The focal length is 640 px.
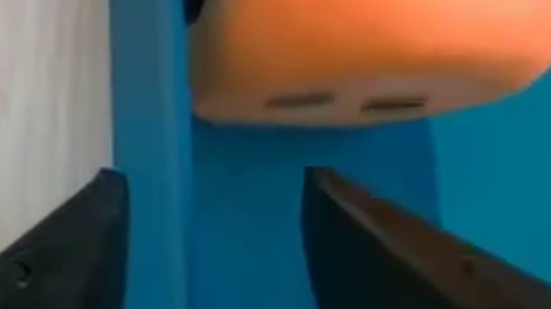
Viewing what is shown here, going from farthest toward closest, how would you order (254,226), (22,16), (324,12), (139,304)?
1. (254,226)
2. (22,16)
3. (139,304)
4. (324,12)

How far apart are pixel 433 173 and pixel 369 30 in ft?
0.342

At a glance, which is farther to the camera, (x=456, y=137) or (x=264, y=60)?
(x=456, y=137)

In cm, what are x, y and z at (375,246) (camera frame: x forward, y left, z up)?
(8.2, -1.1, -1.1)

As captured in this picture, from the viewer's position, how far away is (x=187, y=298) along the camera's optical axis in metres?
0.111

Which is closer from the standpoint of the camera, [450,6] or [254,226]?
[450,6]

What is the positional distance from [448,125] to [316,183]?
0.116 metres

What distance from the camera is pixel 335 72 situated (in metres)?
0.124

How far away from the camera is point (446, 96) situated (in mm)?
145

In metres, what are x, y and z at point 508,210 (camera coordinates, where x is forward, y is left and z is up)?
(0.191, -0.062, -0.014)

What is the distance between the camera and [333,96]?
0.141 meters

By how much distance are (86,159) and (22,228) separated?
24mm

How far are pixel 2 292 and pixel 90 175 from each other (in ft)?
0.355

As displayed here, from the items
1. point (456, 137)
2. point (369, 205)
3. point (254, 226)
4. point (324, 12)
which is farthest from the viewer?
point (456, 137)

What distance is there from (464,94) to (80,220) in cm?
9.2

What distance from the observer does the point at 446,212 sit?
209 millimetres

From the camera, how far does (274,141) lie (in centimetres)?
18.9

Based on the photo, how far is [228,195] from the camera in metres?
0.180

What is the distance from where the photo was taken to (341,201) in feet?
0.304

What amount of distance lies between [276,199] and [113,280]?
105mm

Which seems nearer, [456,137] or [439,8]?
[439,8]

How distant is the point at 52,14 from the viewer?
0.547ft

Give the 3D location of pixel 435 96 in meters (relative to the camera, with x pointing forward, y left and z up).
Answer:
(0.144, -0.033, 0.013)
